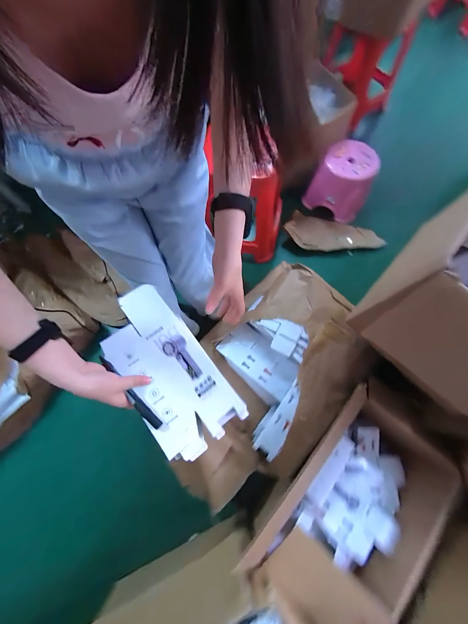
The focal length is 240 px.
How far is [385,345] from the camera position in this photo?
1.628 feet

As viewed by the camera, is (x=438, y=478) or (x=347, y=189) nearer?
(x=438, y=478)

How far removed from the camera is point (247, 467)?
2.374 feet

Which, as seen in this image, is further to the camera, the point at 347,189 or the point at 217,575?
the point at 347,189

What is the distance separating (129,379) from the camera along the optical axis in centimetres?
38.9

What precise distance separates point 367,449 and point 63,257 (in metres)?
1.448

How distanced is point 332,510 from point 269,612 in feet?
1.005

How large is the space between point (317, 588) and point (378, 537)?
8.73 inches

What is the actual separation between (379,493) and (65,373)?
2.996ft

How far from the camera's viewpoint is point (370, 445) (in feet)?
2.573

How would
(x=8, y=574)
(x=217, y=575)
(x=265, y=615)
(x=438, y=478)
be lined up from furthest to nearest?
(x=8, y=574) → (x=438, y=478) → (x=217, y=575) → (x=265, y=615)

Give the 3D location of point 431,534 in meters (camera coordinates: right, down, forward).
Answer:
(0.514, 0.580, 0.633)

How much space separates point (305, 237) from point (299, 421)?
2.758ft

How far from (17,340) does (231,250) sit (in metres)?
0.316

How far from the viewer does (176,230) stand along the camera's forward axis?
0.563m

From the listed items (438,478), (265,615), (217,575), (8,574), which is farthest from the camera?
(8,574)

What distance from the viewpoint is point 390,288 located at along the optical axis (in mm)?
617

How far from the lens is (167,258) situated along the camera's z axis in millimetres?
637

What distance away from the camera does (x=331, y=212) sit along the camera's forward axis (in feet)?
4.107

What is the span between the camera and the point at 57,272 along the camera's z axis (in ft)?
3.582

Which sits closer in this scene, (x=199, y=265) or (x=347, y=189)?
(x=199, y=265)

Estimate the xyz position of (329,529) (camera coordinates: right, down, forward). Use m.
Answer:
(0.274, 0.624, 0.698)

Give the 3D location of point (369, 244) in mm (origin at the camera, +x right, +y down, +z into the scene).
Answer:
(654, -326, 1171)
